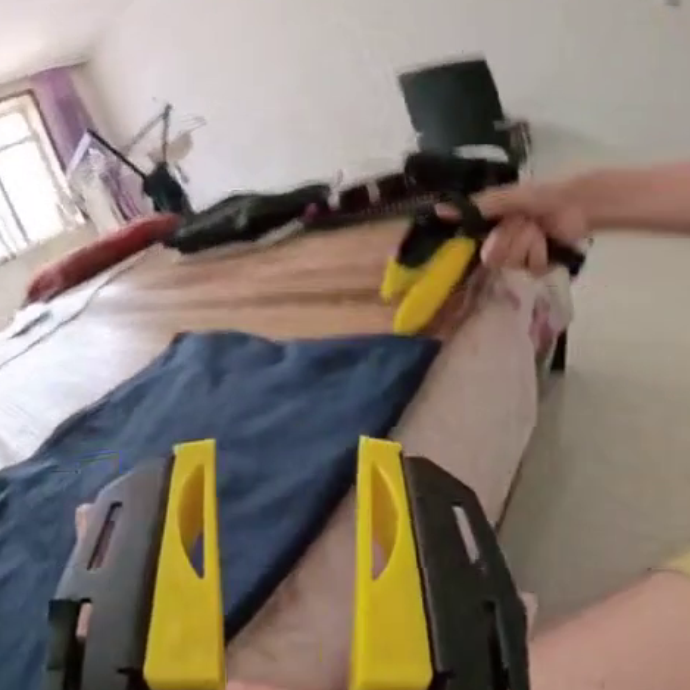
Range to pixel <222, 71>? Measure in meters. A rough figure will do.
Close to 3.34 meters.
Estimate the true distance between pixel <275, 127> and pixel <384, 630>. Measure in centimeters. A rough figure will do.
Straight line: 399 centimeters.
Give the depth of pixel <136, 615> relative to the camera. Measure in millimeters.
59 millimeters.
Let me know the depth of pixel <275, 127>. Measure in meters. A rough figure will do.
I'd estimate 3.47 meters.
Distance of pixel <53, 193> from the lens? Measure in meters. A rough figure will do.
Roughly 4.10 meters.
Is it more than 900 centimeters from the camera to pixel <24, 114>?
no
